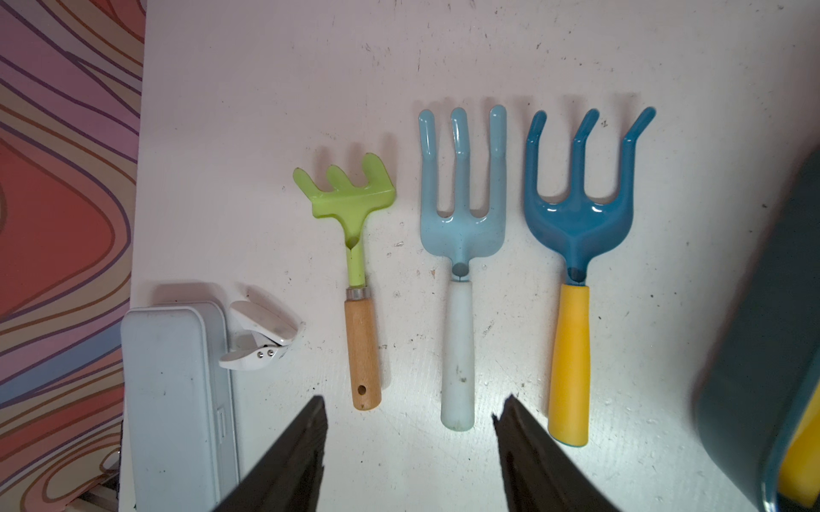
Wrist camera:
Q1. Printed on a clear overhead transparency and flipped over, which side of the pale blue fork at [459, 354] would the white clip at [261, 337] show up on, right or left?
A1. right

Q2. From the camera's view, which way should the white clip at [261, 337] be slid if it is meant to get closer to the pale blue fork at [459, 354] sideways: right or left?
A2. right

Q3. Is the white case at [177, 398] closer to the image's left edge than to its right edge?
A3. yes

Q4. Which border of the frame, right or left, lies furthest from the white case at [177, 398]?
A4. right

